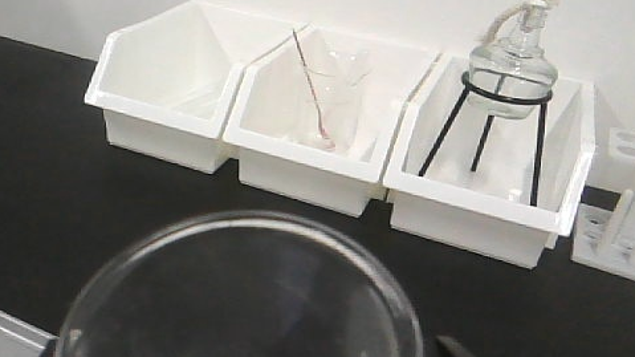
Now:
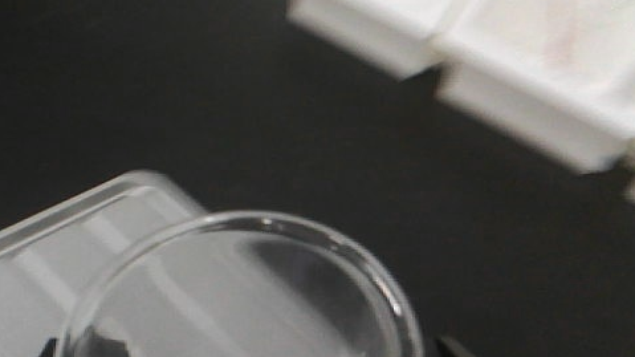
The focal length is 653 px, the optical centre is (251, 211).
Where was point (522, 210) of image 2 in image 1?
hidden
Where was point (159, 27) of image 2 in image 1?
out of view
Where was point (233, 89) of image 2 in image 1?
[58, 217]
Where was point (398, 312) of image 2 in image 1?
on the gripper
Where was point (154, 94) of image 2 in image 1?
out of view
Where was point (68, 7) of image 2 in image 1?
out of view
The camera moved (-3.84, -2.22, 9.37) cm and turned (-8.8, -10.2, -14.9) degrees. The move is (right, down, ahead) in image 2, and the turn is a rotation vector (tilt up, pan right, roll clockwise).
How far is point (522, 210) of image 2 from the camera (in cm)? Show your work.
In image 1: hidden, so can't triangulate
Depth ≈ 45.6 cm
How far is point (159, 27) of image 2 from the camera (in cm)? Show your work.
In image 1: out of view, so can't triangulate
Depth ≈ 54.9 cm
